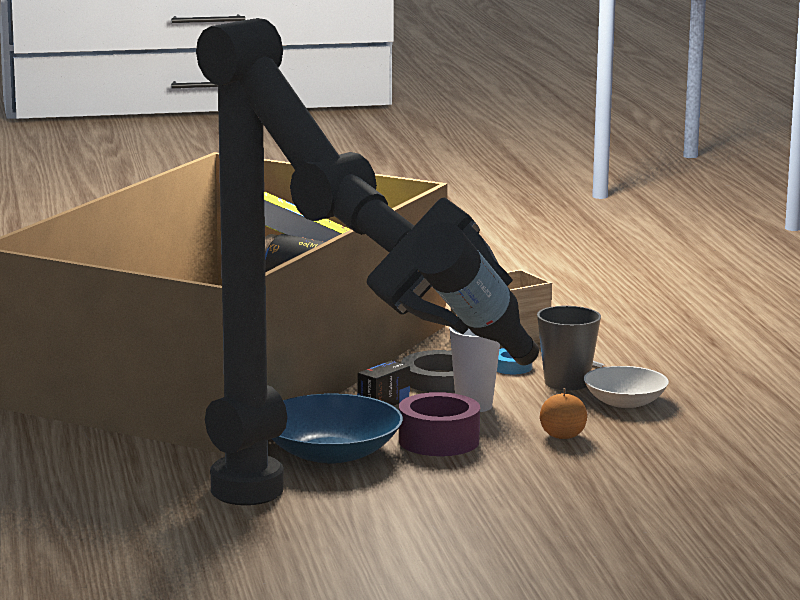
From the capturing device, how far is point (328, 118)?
14.939 feet

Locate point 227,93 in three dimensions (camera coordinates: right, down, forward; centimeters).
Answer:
(-19.5, -23.3, 243.4)

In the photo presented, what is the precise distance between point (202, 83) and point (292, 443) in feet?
6.43

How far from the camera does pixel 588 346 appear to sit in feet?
9.64

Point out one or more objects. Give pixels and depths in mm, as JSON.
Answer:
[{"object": "bottle", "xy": [472, 289], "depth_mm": 2203}, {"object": "bowl", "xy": [337, 427], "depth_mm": 2786}]

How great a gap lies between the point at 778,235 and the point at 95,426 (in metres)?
1.42

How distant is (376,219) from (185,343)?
43.6 centimetres

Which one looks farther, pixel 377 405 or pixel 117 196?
pixel 117 196

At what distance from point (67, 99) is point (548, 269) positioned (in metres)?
1.39

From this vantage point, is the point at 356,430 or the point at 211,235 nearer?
the point at 356,430

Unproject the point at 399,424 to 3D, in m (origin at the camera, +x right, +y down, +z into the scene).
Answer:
(-0.001, 0.156, 2.701)

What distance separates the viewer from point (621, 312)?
129.66 inches

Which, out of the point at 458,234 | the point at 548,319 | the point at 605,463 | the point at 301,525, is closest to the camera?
the point at 458,234

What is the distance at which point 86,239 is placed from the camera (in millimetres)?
3035

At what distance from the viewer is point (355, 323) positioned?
2.95 metres

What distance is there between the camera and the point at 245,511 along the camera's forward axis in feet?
8.36

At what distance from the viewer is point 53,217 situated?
295.9 cm

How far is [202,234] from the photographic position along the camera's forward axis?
3317mm
